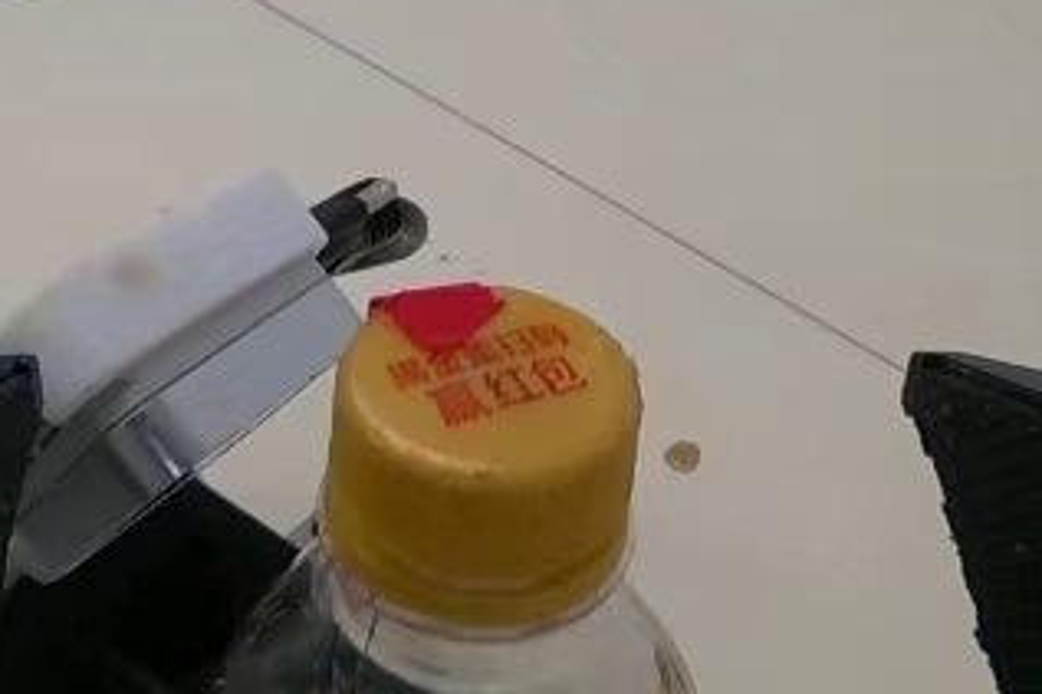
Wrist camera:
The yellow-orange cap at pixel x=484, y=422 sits 113mm from the camera.
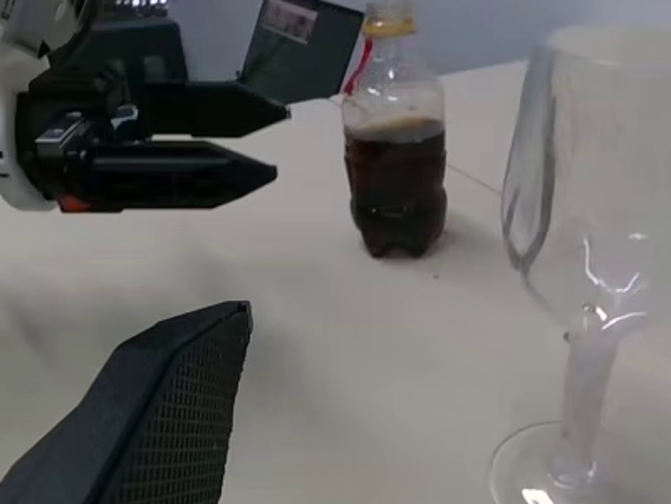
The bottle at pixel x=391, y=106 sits 372mm from the camera.
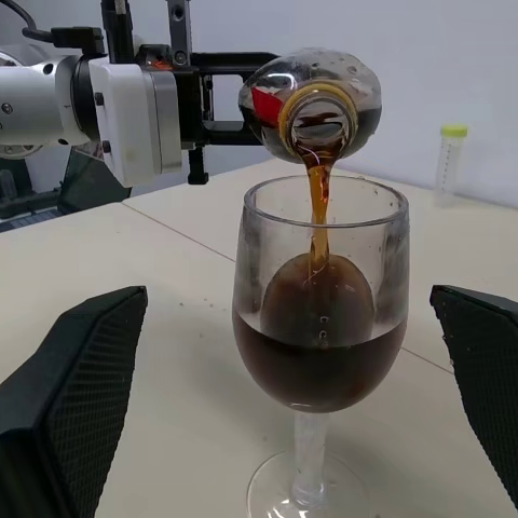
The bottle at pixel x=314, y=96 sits 156mm from the camera.
